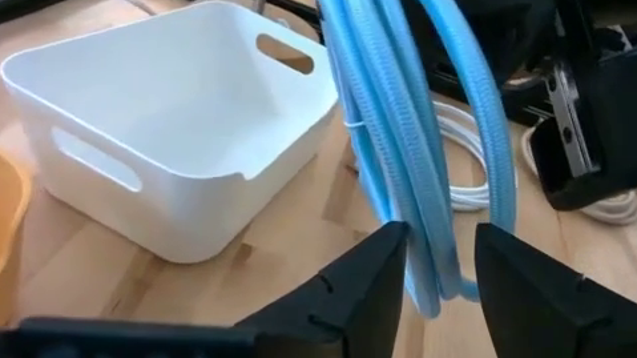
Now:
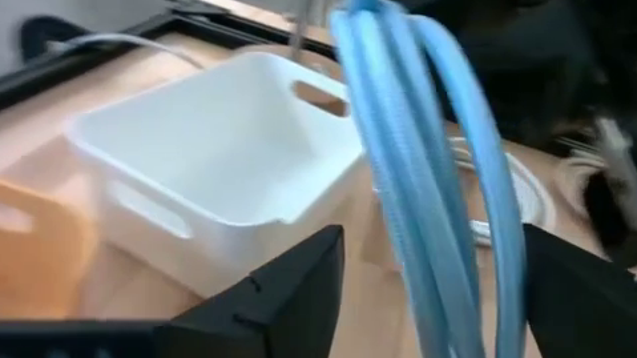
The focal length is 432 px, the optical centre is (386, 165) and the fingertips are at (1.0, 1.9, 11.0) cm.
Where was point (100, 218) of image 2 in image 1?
[40, 168]
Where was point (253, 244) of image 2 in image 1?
[211, 199]
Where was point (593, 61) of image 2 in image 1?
[553, 12]
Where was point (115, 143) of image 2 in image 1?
[56, 87]
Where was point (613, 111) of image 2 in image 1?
[567, 62]
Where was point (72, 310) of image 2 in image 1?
[7, 266]
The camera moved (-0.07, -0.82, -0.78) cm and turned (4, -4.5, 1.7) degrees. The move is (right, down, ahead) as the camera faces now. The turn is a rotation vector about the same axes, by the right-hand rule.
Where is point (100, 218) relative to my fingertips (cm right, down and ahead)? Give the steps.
Same point in image 1: (40, 168)
Lens distortion: small
Corrected for the turn = (40, 168) rotated by (-4, 4.5, -1.7) degrees = (92, 206)
Disparity in y = 206 - 218 = -12 px
Pixels from centre = 206 - 165 = 41 px
Depth = (focal length * move down - pixels from centre * move ahead) / disparity = (432 * (-0.82) - 41 * (-0.78)) / (-12) = (-354.24 - (-31.98)) / (-12) = -322.26 / (-12) = 26.9 cm
Right of the camera ~ -18.1 cm
Down from the camera ~ 3.3 cm
From the fingertips = (right, down, depth) - fingertips = (-18.1, 3.3, 26.9) - (1.0, 1.9, 11.0) = (-19.1, 1.4, 15.9) cm
Would closing now pinch that exact spot? no
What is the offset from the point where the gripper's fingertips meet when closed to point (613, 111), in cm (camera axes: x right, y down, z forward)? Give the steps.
Same point in image 1: (567, 62)
Lens distortion: small
Corrected for the turn = (567, 62) rotated by (-4, 4.5, -1.7) degrees = (602, 84)
Disparity in y = 84 - 111 = -27 px
Pixels from centre = 84 - 165 = -81 px
Depth = (focal length * move down - pixels from centre * move ahead) / disparity = (432 * (-0.82) - (-81) * (-0.78)) / (-27) = (-354.24 - 63.18) / (-27) = -417.42 / (-27) = 15.5 cm
Right of the camera = (x - centre x) * depth / focal length = (613 - 386) * 15.5 / 432 = 8.1 cm
Down from the camera = (y - centre y) * depth / focal length = (111 - 165) * 15.5 / 432 = -1.9 cm
From the fingertips = (right, down, depth) - fingertips = (8.1, -1.9, 15.5) - (1.0, 1.9, 11.0) = (7.1, -3.8, 4.5) cm
Would closing now pinch that exact spot? no
